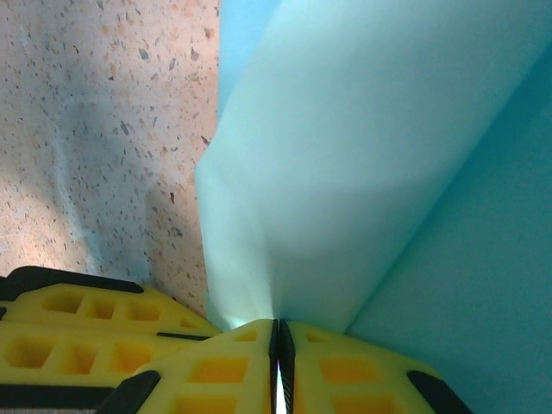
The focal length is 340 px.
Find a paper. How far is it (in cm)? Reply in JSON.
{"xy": [359, 107], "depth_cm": 6.4}
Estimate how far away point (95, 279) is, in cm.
11.4
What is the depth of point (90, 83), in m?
0.116
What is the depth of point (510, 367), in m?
0.061
